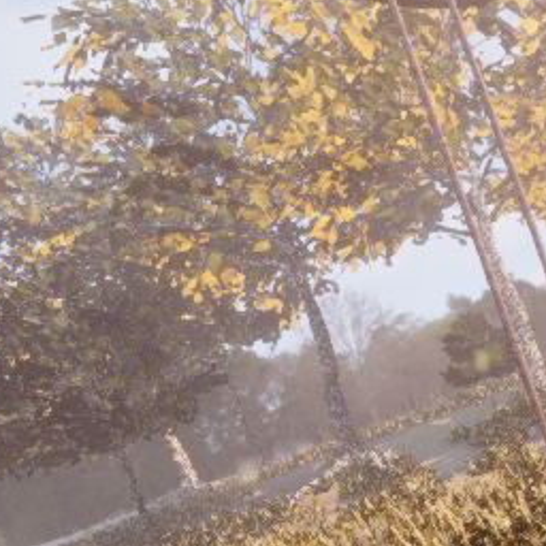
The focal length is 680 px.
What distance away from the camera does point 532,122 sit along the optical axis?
52046 mm

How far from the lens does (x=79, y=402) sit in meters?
37.9

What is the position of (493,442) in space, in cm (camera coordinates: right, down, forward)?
(1048, 802, 3032)

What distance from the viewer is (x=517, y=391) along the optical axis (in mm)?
41936

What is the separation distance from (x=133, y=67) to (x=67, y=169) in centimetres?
2227

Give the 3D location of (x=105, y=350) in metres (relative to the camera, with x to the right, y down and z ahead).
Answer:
(-10.18, 5.31, 44.96)

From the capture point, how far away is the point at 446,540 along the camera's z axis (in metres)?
13.1

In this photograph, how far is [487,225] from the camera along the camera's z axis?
4208 cm

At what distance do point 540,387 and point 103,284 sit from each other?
107 feet

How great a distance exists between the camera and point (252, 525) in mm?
35395

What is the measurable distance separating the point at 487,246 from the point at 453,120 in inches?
330

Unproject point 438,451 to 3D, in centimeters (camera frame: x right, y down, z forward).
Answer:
(970, 1044, 3783)

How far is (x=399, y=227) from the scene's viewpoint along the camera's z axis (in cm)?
4390

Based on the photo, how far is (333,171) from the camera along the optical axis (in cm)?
3972

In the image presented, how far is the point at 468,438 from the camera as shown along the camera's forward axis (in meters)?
37.6

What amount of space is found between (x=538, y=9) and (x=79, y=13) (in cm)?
2812
